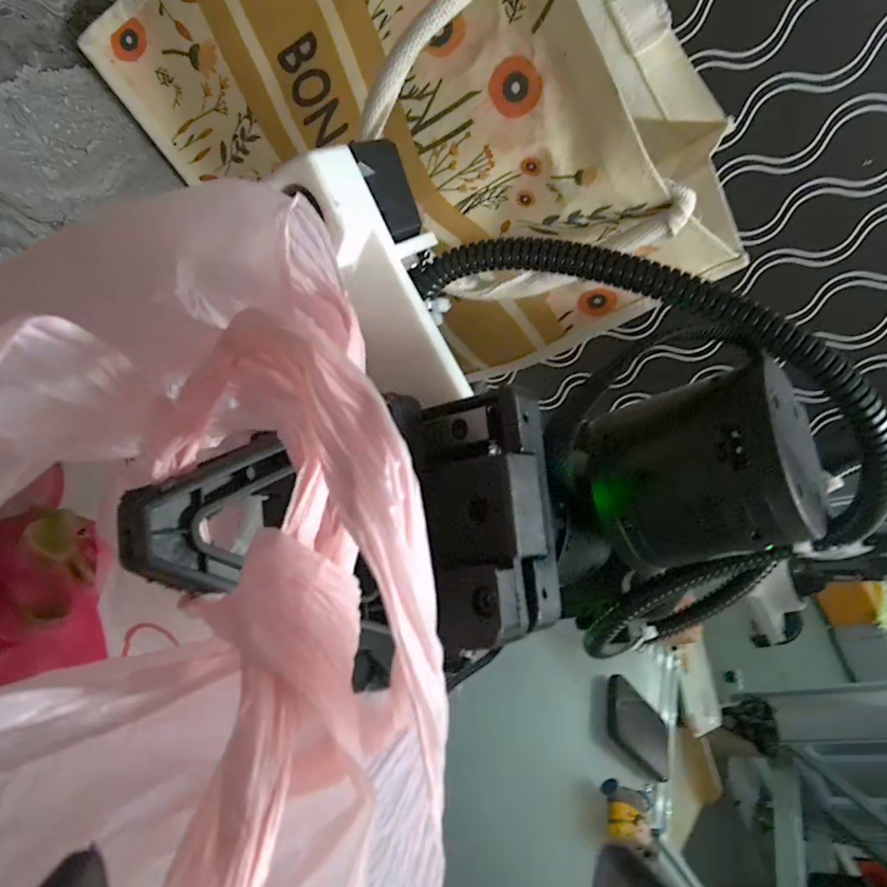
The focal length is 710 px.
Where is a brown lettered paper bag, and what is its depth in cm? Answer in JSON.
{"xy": [554, 127], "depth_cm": 39.4}
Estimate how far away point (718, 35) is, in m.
0.518
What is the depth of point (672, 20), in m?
0.522
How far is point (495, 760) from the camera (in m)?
0.644
